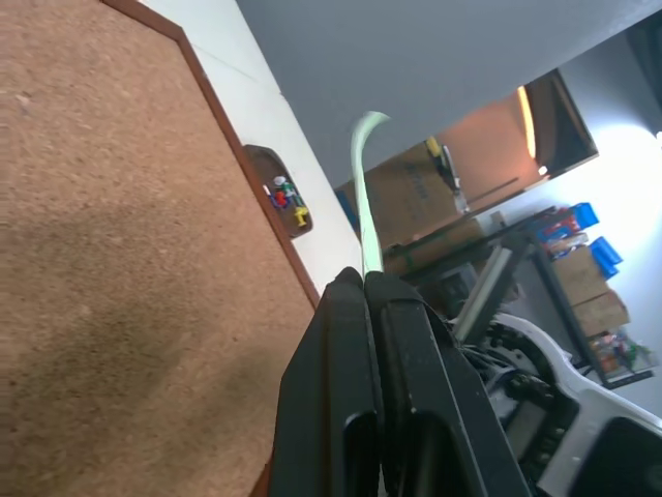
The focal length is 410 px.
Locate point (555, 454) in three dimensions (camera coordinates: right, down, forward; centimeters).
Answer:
(8.5, 7.5, 15.3)

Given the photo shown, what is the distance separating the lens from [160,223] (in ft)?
0.630

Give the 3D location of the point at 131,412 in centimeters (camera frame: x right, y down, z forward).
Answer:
(-6.7, 5.3, 13.5)

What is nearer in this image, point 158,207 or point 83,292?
point 83,292

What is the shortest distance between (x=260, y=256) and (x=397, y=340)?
0.213 metres

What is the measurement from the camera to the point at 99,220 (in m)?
0.158

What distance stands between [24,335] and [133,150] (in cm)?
11.1

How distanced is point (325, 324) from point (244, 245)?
0.640 feet

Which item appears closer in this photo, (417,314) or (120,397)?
(417,314)

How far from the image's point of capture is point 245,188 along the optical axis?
299mm

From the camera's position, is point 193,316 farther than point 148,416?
Yes

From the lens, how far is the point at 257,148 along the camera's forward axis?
356mm

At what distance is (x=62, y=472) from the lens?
10.9 cm

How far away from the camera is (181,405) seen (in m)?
0.155

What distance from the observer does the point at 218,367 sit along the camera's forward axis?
0.602 feet

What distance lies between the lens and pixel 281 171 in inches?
15.46

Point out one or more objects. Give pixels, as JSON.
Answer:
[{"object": "thin pale slip", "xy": [361, 194]}]

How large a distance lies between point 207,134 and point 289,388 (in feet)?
0.831
